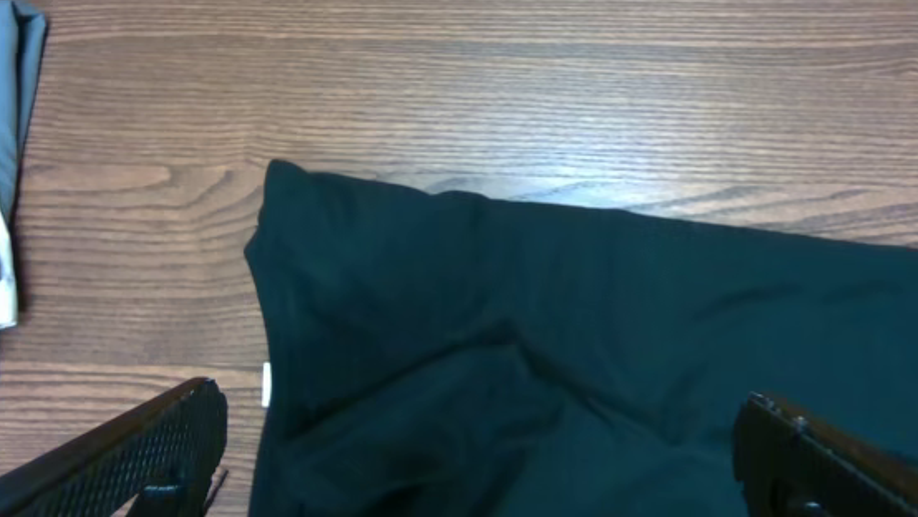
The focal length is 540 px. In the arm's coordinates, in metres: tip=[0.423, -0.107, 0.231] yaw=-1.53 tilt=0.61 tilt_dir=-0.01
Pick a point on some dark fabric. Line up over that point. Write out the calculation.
Dark fabric: pixel (524, 348)
Spot straight below the gripper: (467, 335)
Gap right in the picture ≈ 0.035 m
Gap up in the picture ≈ -0.008 m
Picture right, in the arm's axes = (cos(yaw), sin(yaw)) = (cos(-1.53), sin(-1.53)) = (0.041, -0.999)
Picture up, in the arm's axes = (-sin(yaw), cos(yaw)) = (0.999, 0.041)
Move = gap right · picture right + gap up · picture up = 0.035 · (0.041, -0.999) + (-0.008) · (0.999, 0.041) = (-0.007, -0.035) m
Goal = tip + move = (0.423, -0.107) + (-0.007, -0.035) = (0.416, -0.142) m
Length of the move = √((-0.007)² + (-0.035)²) = 0.036 m
Already lined up (within 0.02 m)? 0.036 ≥ 0.02, so no
